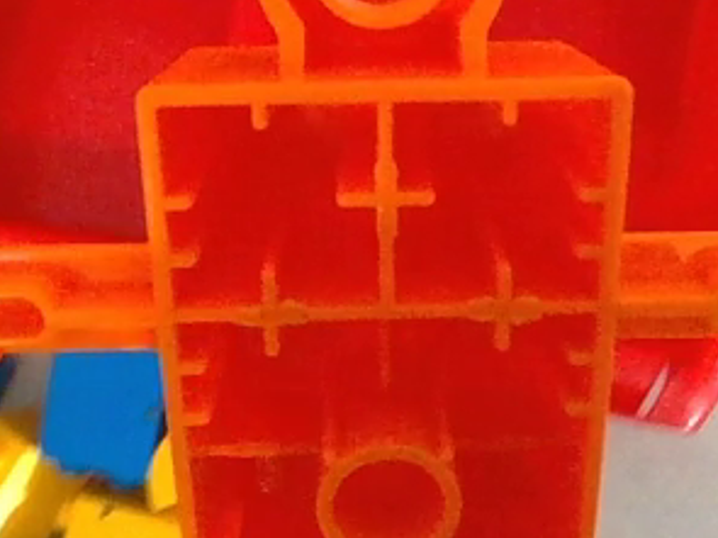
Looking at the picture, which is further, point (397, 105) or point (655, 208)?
point (655, 208)

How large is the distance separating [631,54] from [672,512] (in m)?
0.136

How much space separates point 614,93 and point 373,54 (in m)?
0.019

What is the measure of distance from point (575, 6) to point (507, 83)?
0.768 ft

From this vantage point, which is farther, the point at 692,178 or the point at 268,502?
the point at 692,178

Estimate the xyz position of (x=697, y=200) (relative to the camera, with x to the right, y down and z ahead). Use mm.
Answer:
(90, -18, 251)

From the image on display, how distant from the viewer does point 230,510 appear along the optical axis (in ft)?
0.255

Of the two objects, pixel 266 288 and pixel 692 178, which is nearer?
pixel 266 288

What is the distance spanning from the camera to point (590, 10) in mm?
282

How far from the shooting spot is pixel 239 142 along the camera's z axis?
0.070 meters

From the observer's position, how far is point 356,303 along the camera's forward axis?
0.223ft

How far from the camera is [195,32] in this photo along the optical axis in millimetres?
293

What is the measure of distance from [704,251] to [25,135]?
259 mm

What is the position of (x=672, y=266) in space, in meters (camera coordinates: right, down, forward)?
(0.025, 0.000, 0.076)

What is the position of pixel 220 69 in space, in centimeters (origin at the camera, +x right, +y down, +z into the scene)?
(-1.0, -1.5, 7.1)

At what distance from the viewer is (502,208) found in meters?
0.072

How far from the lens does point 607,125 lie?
0.066m

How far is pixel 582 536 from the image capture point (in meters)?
0.074

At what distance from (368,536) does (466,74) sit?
3.6 centimetres

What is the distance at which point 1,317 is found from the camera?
7.4 cm
